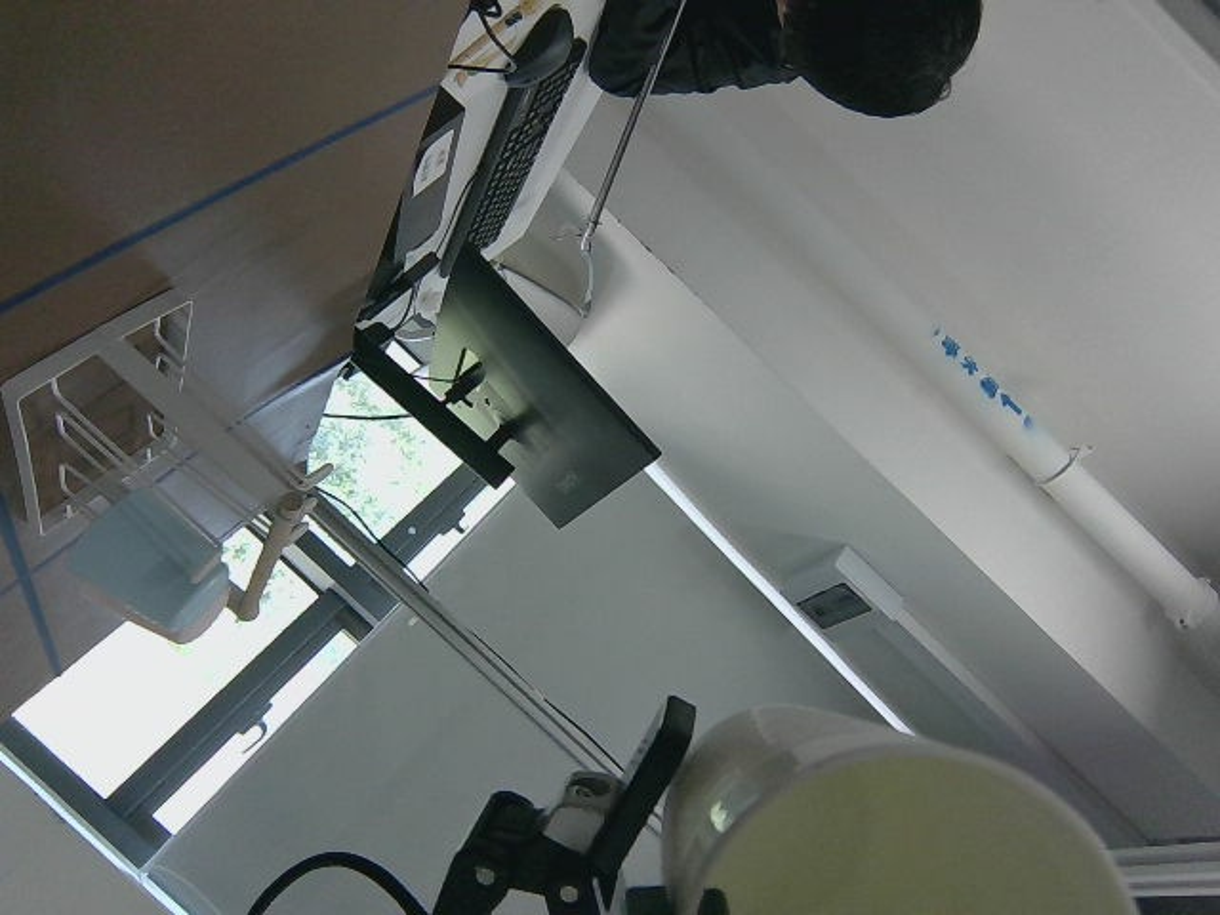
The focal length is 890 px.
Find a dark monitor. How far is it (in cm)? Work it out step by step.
Location: (519, 410)
Edges: (438, 330), (594, 502)
Size in pixels = √((594 − 438)² + (502 − 330)²) = 232 px
Physical size ≈ 30.6 cm
Depth = focal length × physical size ÷ size in pixels = 890 × 30.6 ÷ 232 = 117.4 cm
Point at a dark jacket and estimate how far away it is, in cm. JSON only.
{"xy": [727, 42], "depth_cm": 125.9}
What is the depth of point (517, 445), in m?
1.236
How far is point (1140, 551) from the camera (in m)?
2.457
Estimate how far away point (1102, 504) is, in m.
2.447
